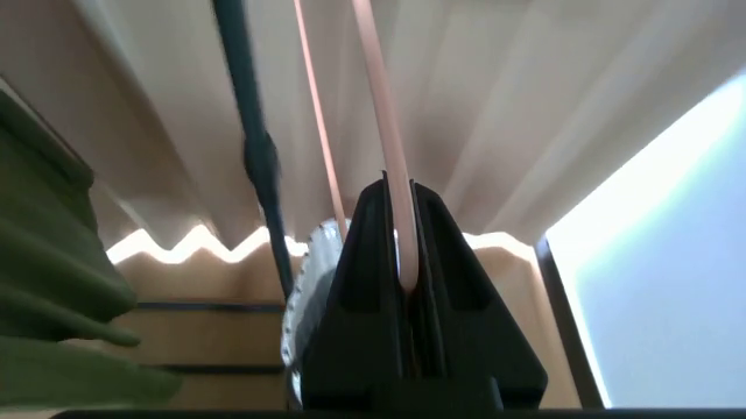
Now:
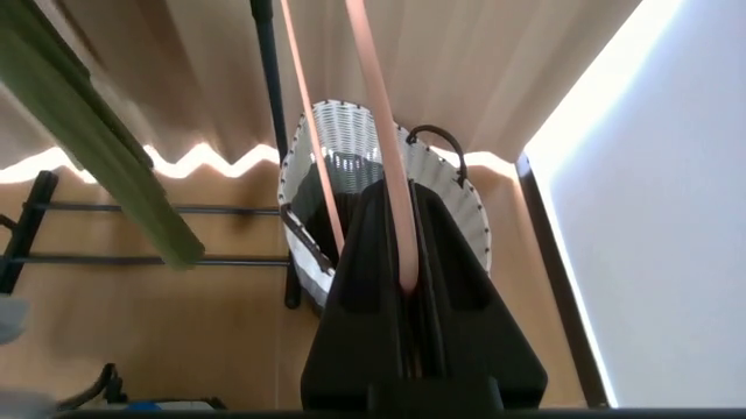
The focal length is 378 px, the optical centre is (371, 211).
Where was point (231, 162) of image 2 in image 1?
[230, 248]
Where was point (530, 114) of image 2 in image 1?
[551, 199]
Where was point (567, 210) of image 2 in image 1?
[591, 305]
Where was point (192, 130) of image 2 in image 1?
[189, 214]
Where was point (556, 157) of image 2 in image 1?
[581, 247]
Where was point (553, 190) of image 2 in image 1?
[576, 276]
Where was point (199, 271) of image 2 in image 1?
[195, 377]
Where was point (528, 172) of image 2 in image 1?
[548, 256]
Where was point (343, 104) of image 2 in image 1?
hidden
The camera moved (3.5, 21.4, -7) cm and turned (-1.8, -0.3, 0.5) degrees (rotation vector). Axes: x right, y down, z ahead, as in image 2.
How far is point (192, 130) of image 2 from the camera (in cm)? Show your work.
In image 1: (189, 214)
Lens distortion: small
Corrected for the turn = (189, 214) rotated by (1.8, 0.3, -0.5) degrees = (191, 204)
Disparity in y = 204 - 130 = 74 px
Pixels from centre = 204 - 211 = -7 px
Depth = (focal length * move down - pixels from centre * move ahead) / disparity = (378 * 21.4 - (-7) * (-7)) / 74 = (8089.2 - 49) / 74 = 8040.2 / 74 = 108.7 cm
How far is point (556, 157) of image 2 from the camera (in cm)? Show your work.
In image 1: (581, 247)
Lens distortion: small
Corrected for the turn = (581, 247) rotated by (1.8, 0.3, -0.5) degrees = (583, 233)
Disparity in y = 233 - 157 = 76 px
Pixels from centre = 233 - 211 = 22 px
Depth = (focal length * move down - pixels from centre * move ahead) / disparity = (378 * 21.4 - 22 * (-7)) / 76 = (8089.2 - (-154)) / 76 = 8243.2 / 76 = 108.5 cm
